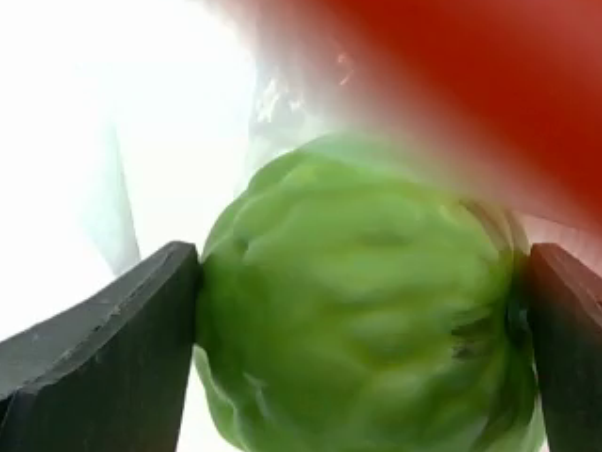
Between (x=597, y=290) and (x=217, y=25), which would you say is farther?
(x=217, y=25)

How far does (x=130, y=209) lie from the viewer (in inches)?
9.00

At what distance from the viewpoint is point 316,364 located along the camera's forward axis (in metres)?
0.121

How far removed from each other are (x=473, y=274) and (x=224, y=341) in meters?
0.044

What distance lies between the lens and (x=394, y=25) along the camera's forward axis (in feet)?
0.652

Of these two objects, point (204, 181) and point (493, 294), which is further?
point (204, 181)

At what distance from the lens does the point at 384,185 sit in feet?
0.425

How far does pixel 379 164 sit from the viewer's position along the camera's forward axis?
0.443ft

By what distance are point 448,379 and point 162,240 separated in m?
0.130

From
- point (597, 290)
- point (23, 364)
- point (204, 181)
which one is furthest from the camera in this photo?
point (204, 181)

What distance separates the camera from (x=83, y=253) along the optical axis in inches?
9.22

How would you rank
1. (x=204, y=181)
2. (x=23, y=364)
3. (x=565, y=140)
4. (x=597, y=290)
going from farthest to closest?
1. (x=204, y=181)
2. (x=565, y=140)
3. (x=597, y=290)
4. (x=23, y=364)

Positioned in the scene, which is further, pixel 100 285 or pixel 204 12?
pixel 100 285

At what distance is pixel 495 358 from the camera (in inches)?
4.85

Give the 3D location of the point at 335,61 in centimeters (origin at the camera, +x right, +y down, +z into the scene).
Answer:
(1.0, -4.6, 20.4)

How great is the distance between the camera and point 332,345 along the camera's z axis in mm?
121

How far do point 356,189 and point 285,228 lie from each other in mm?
14

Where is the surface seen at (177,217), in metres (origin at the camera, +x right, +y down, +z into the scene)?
(-0.036, -0.003, 0.226)

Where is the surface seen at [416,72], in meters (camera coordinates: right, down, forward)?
(0.032, -0.043, 0.200)

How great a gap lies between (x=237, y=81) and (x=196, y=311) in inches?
3.54

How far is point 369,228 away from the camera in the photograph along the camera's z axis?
0.411 feet

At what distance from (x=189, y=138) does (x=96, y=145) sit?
28mm

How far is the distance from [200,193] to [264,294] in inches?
4.03
